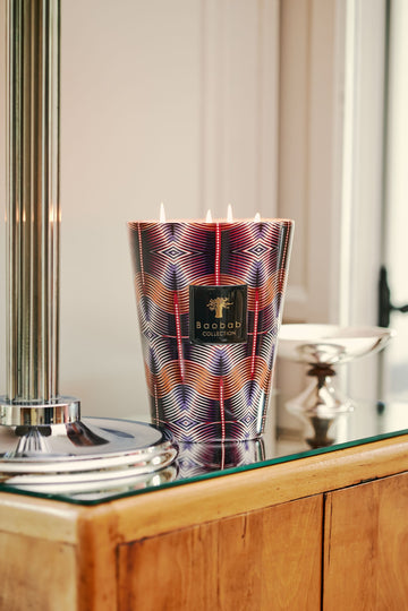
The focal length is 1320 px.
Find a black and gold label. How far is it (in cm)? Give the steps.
Pixel: (218, 315)
Endpoints: (194, 342), (244, 284)
Size in the image = √((244 - 194)² + (342 - 284)²) = 77 px
True size ≈ 8.1 cm
Distance from the camera = focal length × true size / size in the image = 1320 × 8.1 / 77 = 138.9 cm
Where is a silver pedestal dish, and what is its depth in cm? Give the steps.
Pixel: (325, 364)
Endpoints: (303, 415), (342, 327)
Size in the image = √((342 - 303)² + (415 - 327)²) = 96 px
True size ≈ 12.3 cm
Distance from the camera = focal length × true size / size in the image = 1320 × 12.3 / 96 = 169.1 cm
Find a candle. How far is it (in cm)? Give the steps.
Pixel: (210, 320)
Endpoints: (207, 440), (210, 218)
Size in the image = √((210 - 207)² + (440 - 218)²) = 222 px
True size ≈ 24.0 cm
Distance from the camera = focal length × true size / size in the image = 1320 × 24.0 / 222 = 142.7 cm
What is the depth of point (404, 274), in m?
2.182
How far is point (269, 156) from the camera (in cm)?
216.1
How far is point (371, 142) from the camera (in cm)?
216.5
